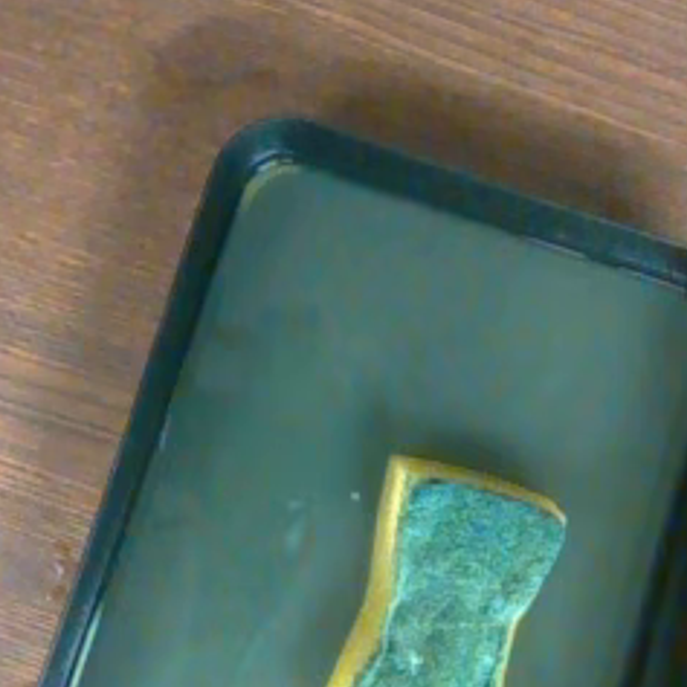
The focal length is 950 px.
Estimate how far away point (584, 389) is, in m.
0.32
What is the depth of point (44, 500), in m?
0.32
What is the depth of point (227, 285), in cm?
32.3
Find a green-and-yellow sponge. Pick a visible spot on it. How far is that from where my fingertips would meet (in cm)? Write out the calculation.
Where the fingertips would meet: at (309, 558), depth ≈ 9.5 cm
Green-and-yellow sponge: at (459, 615), depth ≈ 28.8 cm
Ahead = object depth − fingertip depth = 28.8 − 9.5 = 19.3 cm
Right of the fingertips ≈ 4.4 cm
Down from the fingertips ≈ 8.6 cm
Total distance = √(ahead² + right² + down²) = √(19.3² + 4.4² + 8.6²) = 21.6 cm
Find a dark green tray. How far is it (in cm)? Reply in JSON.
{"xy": [317, 282], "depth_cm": 32.5}
